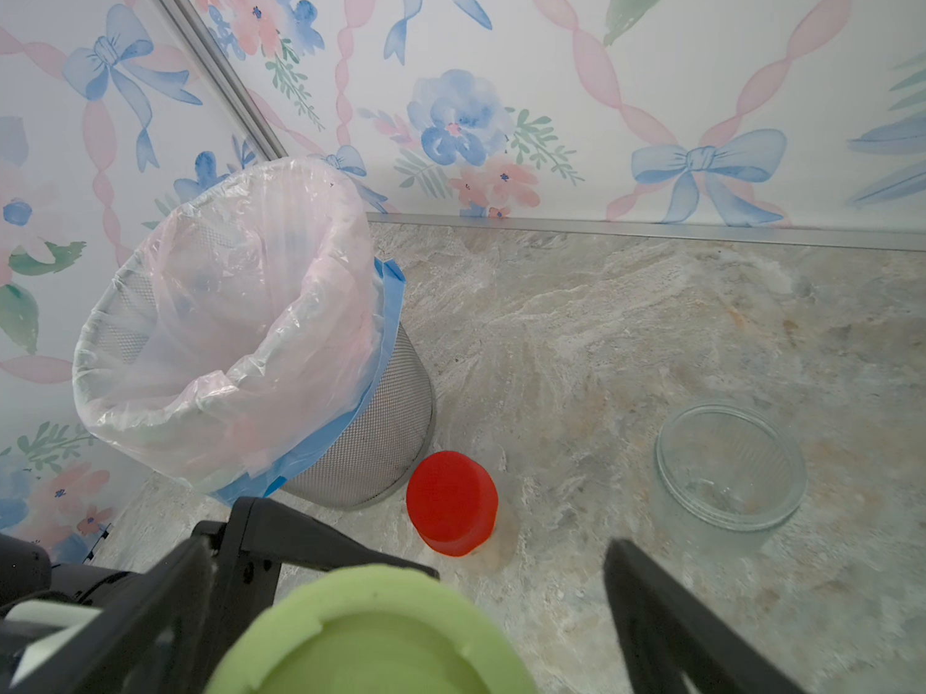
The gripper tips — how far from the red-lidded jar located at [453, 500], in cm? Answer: 24.1 cm
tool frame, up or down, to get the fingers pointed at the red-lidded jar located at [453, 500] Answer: down
